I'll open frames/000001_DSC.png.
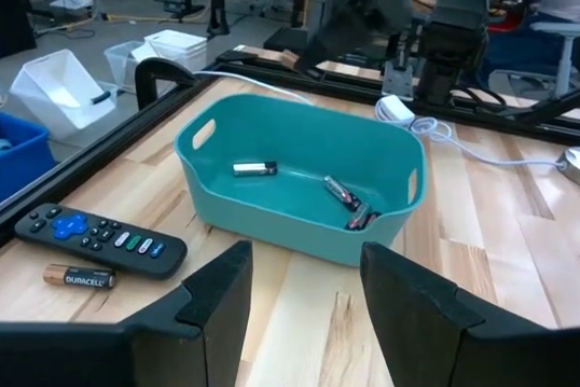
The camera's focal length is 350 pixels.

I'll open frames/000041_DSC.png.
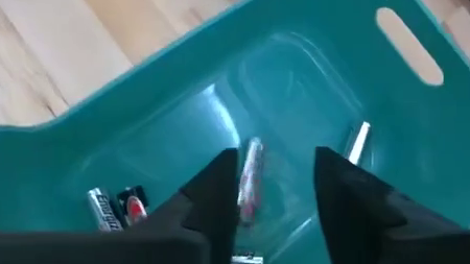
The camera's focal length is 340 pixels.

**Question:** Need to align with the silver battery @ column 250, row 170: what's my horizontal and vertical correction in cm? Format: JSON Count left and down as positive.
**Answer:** {"left_cm": 0.6, "down_cm": 4.9}

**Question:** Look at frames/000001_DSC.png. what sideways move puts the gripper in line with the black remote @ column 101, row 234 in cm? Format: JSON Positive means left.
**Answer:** {"left_cm": 14.9}

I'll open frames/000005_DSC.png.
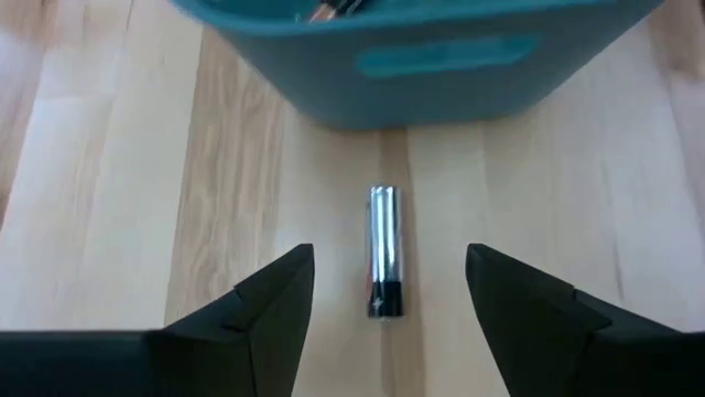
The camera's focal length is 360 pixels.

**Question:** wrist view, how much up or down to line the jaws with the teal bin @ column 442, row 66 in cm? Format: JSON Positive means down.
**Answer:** {"down_cm": -5.7}

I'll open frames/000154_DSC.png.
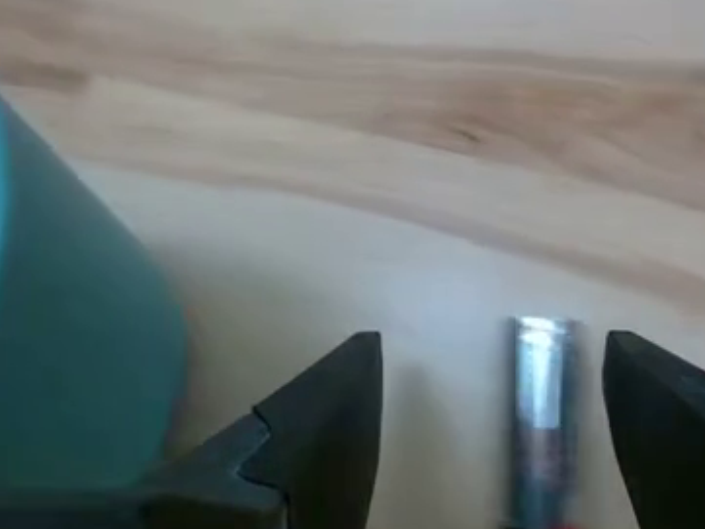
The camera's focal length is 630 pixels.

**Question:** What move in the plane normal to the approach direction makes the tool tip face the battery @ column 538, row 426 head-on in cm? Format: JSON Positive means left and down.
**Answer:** {"left_cm": -0.9, "down_cm": 1.5}

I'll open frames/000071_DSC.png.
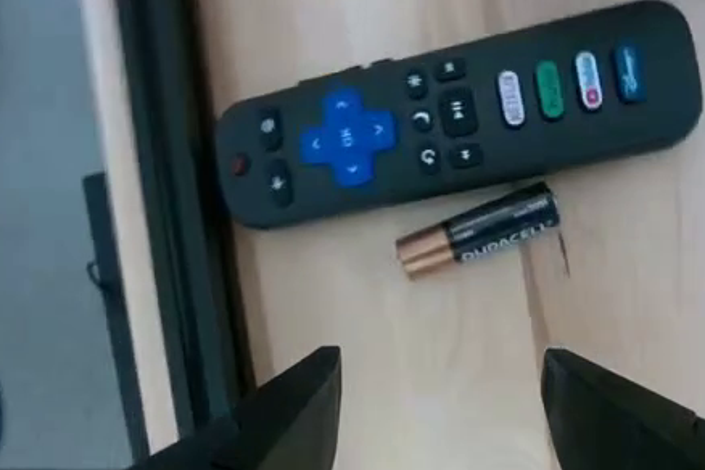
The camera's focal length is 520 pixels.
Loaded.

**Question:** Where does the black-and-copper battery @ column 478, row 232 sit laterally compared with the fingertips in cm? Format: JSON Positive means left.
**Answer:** {"left_cm": -1.4}

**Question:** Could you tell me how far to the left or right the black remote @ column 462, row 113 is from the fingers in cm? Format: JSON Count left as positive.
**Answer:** {"left_cm": -0.8}

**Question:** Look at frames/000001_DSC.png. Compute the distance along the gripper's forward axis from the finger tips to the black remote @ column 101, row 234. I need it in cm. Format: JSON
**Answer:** {"value_cm": 15.2}

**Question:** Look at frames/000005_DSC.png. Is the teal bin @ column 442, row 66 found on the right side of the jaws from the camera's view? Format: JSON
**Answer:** {"value": true}

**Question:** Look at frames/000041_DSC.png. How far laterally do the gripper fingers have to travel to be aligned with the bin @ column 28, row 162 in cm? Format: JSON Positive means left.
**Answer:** {"left_cm": 10.8}

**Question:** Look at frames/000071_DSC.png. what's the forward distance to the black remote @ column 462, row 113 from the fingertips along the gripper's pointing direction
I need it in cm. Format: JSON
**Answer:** {"value_cm": 5.4}

